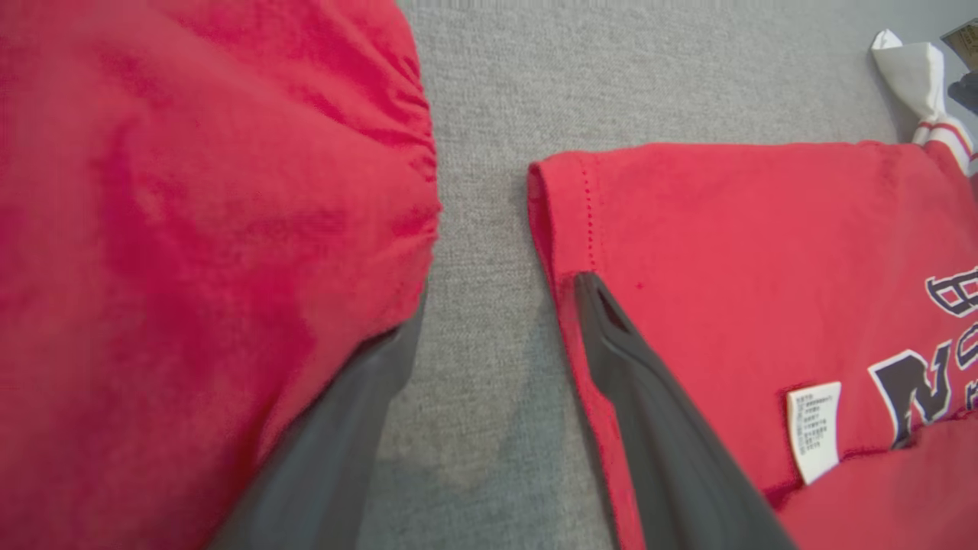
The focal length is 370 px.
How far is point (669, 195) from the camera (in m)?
0.123
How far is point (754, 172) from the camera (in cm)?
14.1
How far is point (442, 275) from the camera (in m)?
0.093
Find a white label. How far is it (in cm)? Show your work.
Pixel: (813, 402)
Edge pixels: (814, 386), (814, 480)
Size in pixels = 480 - 386 = 94 px
Physical size ≈ 3.1 cm
Depth = focal length · physical size / size in pixels = 370 · 3.1 / 94 = 12.2 cm
